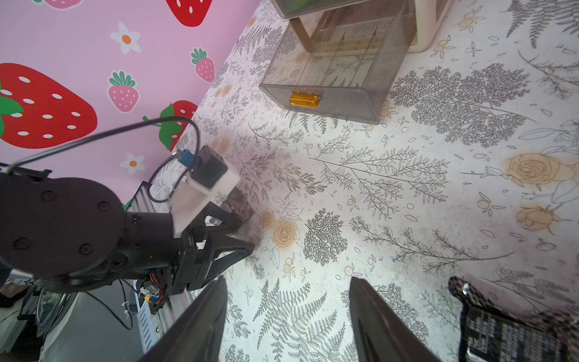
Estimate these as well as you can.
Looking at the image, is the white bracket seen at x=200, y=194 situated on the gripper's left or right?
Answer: left
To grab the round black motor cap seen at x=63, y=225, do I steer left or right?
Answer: left
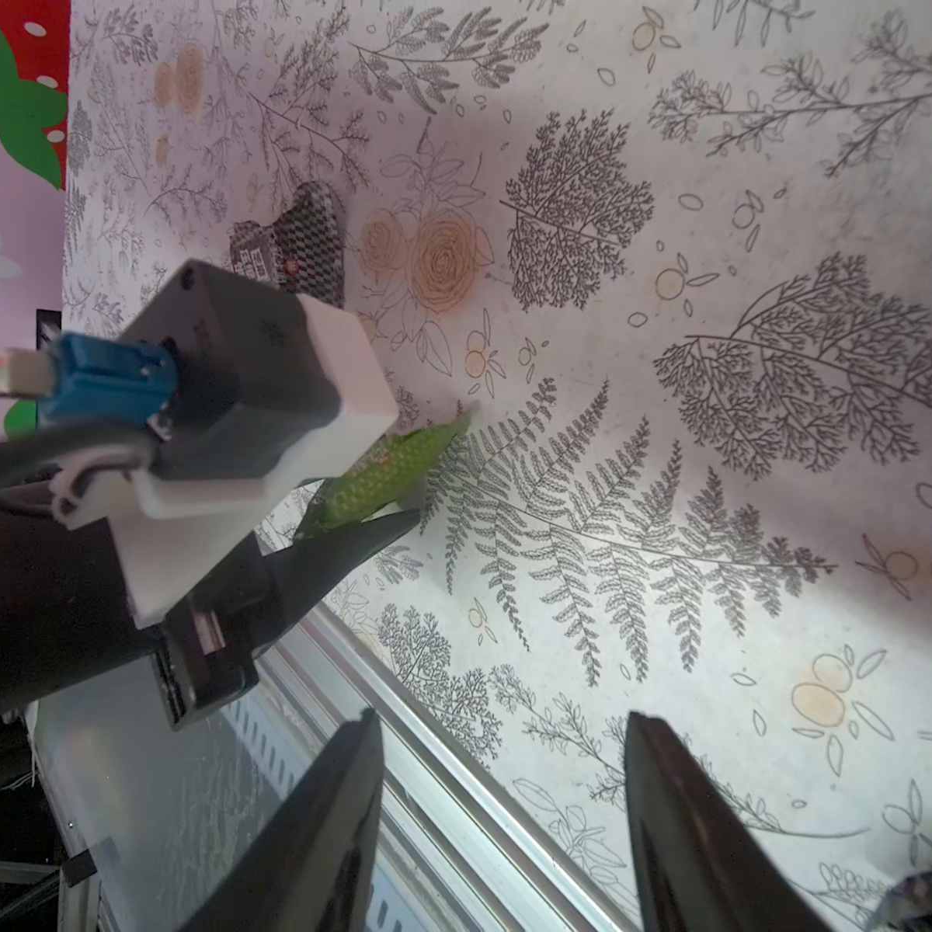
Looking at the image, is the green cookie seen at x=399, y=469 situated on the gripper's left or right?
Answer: left
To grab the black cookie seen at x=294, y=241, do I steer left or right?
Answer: left
